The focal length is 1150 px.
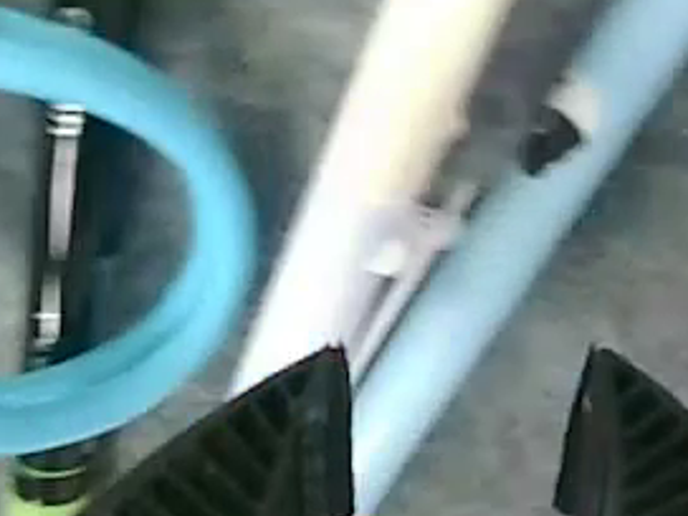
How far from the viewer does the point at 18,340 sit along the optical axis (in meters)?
0.158

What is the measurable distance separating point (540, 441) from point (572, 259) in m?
0.027

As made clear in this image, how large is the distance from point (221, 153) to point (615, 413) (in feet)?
0.182

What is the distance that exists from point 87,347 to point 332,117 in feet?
0.144

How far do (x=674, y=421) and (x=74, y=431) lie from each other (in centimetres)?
7.2

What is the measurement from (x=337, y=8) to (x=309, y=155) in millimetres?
19

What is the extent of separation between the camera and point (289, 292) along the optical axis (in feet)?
0.459

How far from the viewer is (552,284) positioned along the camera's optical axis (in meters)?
0.150

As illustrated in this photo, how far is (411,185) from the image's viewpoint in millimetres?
131

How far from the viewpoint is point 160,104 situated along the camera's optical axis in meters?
0.133

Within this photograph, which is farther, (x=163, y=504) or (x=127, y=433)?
(x=127, y=433)

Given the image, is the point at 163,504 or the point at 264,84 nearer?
the point at 163,504

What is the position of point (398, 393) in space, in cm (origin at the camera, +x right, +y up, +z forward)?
(0.7, -1.7, 14.9)

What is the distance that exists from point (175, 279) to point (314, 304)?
0.024 m

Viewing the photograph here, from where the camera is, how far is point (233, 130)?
14.7 centimetres

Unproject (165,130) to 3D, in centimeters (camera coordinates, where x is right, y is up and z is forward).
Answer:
(-2.1, 1.5, 13.4)

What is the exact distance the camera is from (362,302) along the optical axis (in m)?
0.140

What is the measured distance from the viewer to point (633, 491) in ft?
0.347

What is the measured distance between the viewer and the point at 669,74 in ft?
0.446

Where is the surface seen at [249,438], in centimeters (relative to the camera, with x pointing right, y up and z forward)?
(-0.9, -1.8, 11.7)
